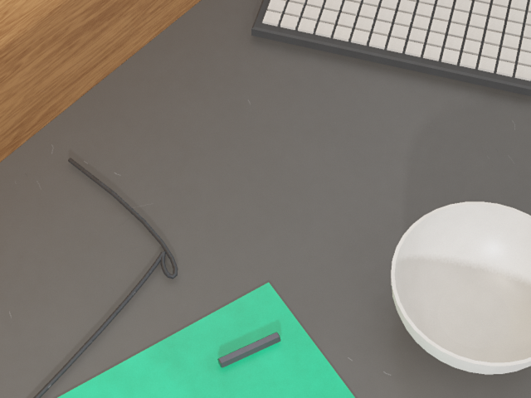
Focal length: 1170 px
Input: distance camera the bowl at (468, 286)
Use a full sentence.
Output: The distance from the camera to the bowl at (468, 286) is 1055 mm.
Input: The surface at (101, 384) is how far from the camera? Use a full sentence.
Output: Along the camera's viewing axis, the surface at (101, 384) is 994 mm out.
Input: Depth to the surface at (466, 390), please. Use a full sentence.
Output: From where the picture was taken, the surface at (466, 390) is about 1001 mm away.
